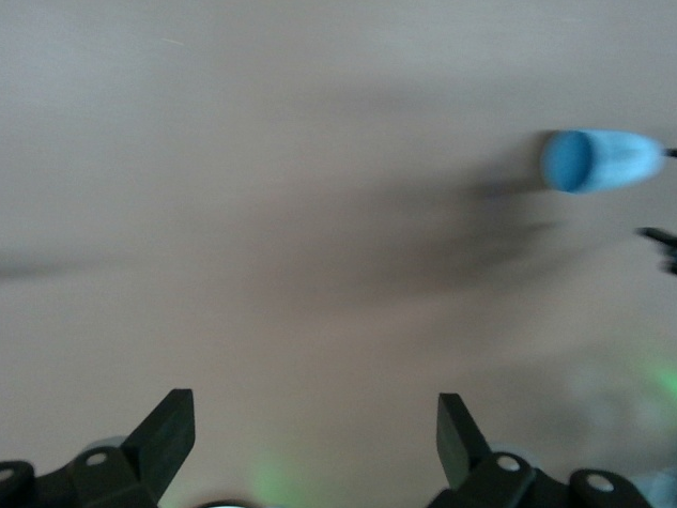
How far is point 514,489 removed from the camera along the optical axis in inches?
3.78

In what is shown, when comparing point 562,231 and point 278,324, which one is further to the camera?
point 562,231

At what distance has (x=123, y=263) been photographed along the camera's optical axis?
0.460 m

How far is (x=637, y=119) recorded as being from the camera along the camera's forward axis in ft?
1.786

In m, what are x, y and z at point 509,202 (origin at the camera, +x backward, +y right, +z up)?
(-0.548, 0.227, 0.068)

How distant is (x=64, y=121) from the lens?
395mm

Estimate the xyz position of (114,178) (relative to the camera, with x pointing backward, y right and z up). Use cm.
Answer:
(-42.5, -22.9, 7.8)

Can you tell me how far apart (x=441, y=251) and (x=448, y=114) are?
0.174m

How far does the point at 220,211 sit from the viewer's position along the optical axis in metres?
0.463

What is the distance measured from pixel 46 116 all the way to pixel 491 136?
0.475m

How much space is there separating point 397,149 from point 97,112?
31.2cm

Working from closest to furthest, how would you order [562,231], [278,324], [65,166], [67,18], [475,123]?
[67,18], [65,166], [475,123], [278,324], [562,231]

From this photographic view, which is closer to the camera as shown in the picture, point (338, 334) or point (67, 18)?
point (67, 18)

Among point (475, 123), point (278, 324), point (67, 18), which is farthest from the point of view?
point (278, 324)

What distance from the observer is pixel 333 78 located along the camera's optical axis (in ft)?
1.434

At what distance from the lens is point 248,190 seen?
1.515 feet

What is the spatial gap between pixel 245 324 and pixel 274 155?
0.705 feet

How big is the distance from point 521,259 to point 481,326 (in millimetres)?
116

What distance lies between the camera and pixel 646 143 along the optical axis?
517 mm

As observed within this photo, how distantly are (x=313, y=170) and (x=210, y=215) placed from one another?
12.6 centimetres

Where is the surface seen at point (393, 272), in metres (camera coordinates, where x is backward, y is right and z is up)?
(-0.547, 0.072, -0.024)

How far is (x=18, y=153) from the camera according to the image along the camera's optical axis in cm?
39.7

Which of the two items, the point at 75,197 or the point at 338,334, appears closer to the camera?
the point at 75,197
